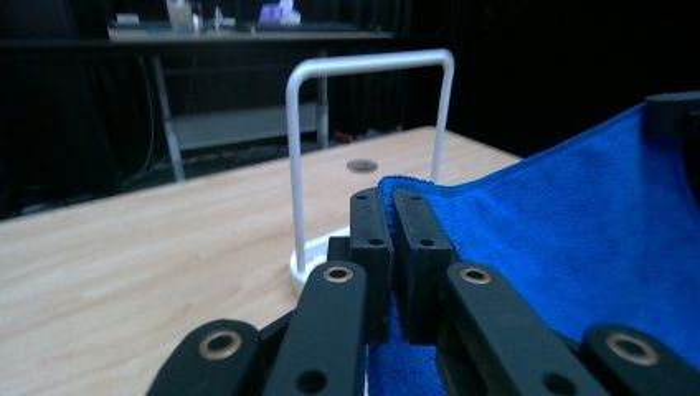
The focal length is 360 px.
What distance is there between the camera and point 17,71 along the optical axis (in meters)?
1.303

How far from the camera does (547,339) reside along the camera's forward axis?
2.17 inches

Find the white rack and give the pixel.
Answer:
(296, 154)

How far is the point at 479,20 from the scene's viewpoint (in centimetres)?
140.4

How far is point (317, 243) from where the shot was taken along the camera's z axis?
347mm

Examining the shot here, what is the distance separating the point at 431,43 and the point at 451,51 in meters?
0.099

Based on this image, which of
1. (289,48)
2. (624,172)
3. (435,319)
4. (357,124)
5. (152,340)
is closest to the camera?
(435,319)

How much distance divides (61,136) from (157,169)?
1.730ft

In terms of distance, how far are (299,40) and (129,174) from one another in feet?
4.154

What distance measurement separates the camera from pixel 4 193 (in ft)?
4.848

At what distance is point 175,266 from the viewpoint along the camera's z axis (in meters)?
0.345

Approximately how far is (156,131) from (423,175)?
1713 millimetres

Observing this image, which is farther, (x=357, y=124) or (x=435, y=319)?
(x=357, y=124)

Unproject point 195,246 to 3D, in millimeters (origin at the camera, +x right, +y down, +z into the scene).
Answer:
(-161, 50, 373)

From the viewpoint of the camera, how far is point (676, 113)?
0.681 ft

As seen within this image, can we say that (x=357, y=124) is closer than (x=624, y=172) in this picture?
No

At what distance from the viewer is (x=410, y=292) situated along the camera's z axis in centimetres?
8.0

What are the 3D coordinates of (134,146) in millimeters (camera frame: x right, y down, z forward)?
(-1096, -266, 1810)
